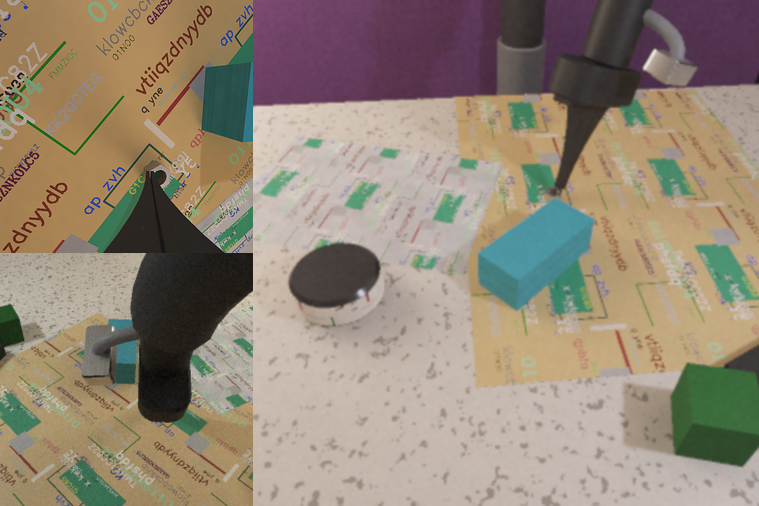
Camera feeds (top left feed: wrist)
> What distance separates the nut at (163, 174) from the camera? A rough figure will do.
17 cm
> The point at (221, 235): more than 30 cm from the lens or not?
no
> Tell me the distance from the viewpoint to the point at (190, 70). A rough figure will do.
17 cm
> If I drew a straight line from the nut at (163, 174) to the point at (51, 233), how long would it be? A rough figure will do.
9 cm
